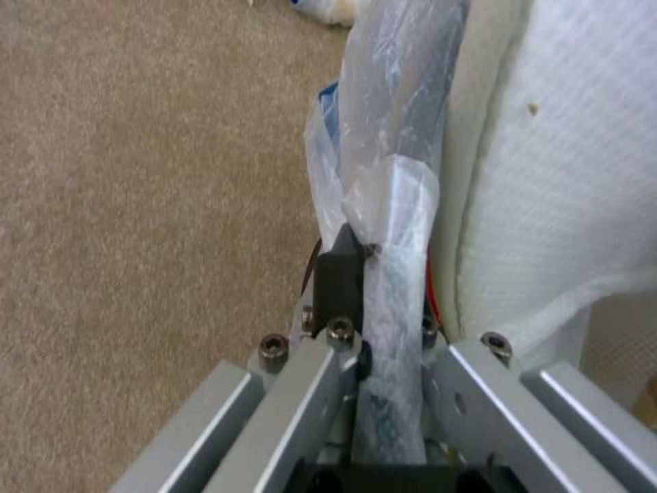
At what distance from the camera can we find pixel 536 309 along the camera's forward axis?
0.495ft

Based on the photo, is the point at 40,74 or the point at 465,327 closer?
the point at 465,327

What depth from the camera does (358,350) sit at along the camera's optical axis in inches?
3.96

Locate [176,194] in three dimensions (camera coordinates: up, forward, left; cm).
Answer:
(4.7, 38.8, 17.6)

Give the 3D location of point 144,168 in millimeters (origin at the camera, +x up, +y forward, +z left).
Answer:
(70, 387, 214)

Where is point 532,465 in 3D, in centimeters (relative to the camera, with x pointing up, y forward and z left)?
(-3.2, 6.5, -4.1)

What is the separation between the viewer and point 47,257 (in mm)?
346

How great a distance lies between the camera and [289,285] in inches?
15.27

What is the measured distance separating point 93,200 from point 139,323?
0.389 ft

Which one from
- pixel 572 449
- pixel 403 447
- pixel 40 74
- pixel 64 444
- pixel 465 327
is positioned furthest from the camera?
pixel 40 74

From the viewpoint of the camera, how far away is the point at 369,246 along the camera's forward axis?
0.117 metres

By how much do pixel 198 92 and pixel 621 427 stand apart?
0.453m

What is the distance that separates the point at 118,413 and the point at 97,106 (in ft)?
0.872

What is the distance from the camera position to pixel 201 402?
0.077 metres

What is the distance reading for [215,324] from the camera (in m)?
0.368

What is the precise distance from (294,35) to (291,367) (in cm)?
45.6

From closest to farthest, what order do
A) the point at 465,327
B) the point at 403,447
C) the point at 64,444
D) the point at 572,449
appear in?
the point at 572,449
the point at 403,447
the point at 465,327
the point at 64,444

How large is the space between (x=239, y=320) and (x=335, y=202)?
0.249m

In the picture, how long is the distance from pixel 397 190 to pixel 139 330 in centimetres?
33.4

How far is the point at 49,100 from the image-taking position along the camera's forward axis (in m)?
0.382

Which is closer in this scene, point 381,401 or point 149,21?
point 381,401

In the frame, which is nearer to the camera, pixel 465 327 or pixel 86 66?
pixel 465 327

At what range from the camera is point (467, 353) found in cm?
8.7
